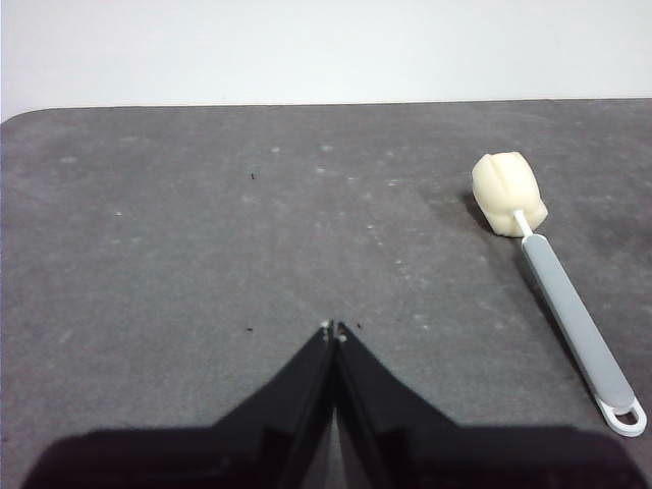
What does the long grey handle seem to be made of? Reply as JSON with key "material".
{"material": "plastic"}
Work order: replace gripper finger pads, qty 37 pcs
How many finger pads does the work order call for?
37 pcs
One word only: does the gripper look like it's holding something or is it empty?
Empty
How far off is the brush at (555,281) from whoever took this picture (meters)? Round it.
0.32
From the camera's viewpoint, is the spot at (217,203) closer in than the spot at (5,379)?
No.
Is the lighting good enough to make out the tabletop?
Yes, it's evenly lit and the surface is easy to see.
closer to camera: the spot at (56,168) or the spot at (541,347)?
spot at (541,347)
